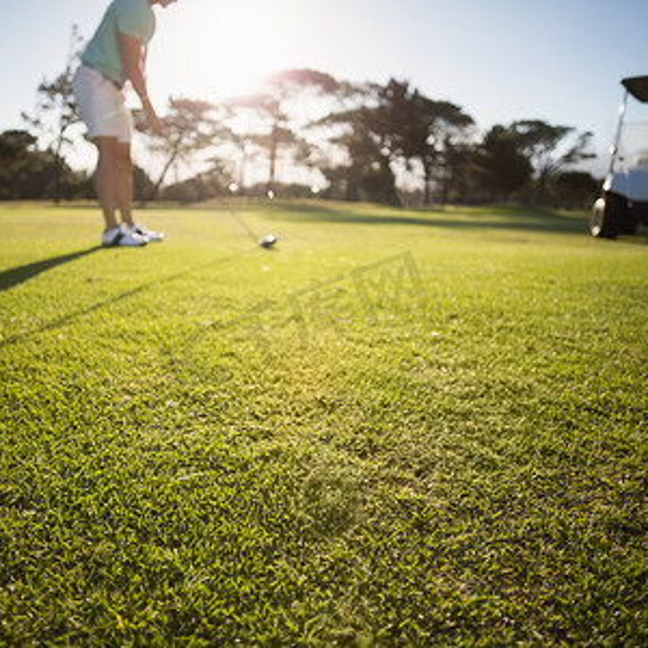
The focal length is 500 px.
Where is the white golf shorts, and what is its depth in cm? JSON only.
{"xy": [102, 104], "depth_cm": 261.7}
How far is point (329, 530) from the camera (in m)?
1.075
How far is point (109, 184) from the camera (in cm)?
275.3
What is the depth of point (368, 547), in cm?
105.7
